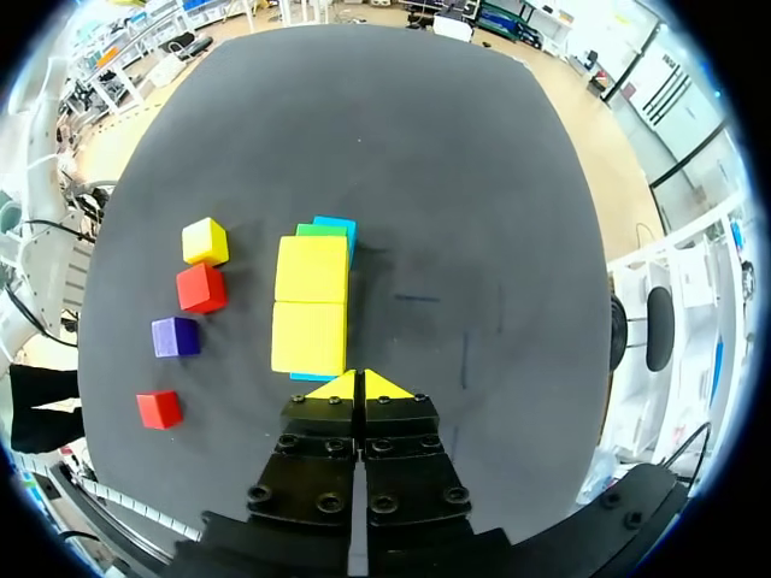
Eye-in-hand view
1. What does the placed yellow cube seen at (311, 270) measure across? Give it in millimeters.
30 millimeters, roughly.
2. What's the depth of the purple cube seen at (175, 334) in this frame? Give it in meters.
The purple cube seen at (175, 334) sits about 0.149 meters away.
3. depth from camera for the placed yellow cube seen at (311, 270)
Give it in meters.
Roughly 0.105 meters.
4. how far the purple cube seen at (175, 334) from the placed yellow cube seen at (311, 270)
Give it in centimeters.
Approximately 13.7 centimeters.
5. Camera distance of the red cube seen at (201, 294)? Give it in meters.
0.158 meters from the camera.
